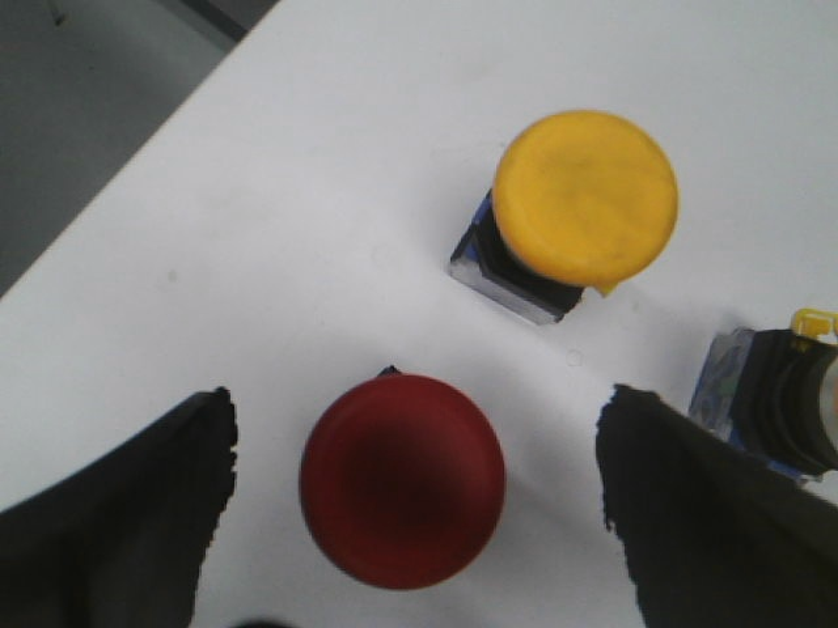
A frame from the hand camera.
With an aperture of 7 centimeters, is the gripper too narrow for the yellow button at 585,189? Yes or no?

no

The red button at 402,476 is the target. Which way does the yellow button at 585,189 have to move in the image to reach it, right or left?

left

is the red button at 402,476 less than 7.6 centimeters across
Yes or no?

yes

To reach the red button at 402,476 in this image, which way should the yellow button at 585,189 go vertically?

down

